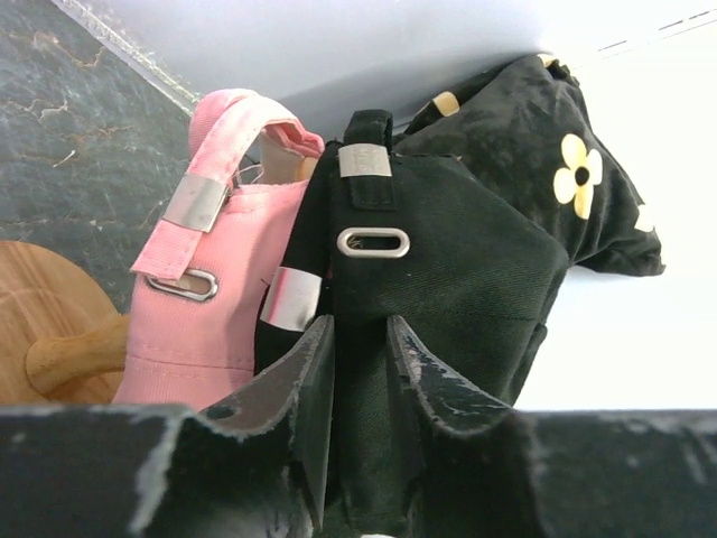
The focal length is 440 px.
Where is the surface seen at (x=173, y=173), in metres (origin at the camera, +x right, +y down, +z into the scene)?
(-0.222, -0.110, 0.501)

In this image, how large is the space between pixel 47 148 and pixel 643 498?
409 millimetres

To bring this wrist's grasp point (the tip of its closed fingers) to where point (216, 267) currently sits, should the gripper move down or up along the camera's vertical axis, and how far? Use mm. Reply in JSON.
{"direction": "up", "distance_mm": 20}

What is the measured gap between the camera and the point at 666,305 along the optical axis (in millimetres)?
710

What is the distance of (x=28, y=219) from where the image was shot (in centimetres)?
29.2

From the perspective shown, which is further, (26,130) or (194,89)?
(194,89)

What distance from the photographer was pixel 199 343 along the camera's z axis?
0.495 ft

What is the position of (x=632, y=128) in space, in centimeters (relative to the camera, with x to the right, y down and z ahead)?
(47.3, -24.8, 76.6)

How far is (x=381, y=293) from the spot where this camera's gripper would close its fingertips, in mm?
13

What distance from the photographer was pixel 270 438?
0.131 ft

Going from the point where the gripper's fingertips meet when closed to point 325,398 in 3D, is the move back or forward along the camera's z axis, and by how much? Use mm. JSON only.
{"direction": "back", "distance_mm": 64}

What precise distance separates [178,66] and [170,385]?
49.0cm

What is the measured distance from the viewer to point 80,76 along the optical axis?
1.275ft

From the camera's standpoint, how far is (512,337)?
0.164 m

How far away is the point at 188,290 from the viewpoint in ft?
0.498

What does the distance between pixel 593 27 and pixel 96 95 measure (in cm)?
72.7

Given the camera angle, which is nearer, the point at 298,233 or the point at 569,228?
the point at 298,233

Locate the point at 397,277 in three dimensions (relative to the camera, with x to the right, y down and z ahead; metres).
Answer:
(0.011, 0.003, 0.151)

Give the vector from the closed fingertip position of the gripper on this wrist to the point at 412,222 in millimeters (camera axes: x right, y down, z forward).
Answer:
(20, -36, 11)

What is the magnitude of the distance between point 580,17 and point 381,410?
2.444 feet

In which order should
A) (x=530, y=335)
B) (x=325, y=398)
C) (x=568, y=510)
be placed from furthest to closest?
(x=530, y=335)
(x=325, y=398)
(x=568, y=510)

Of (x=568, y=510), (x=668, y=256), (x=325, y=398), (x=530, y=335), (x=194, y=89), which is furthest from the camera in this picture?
(x=668, y=256)

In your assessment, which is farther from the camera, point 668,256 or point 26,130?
point 668,256

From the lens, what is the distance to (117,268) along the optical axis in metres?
0.363

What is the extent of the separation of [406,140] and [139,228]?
407 mm

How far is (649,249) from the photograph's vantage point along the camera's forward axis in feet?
2.239

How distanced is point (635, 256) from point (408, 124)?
0.451 m
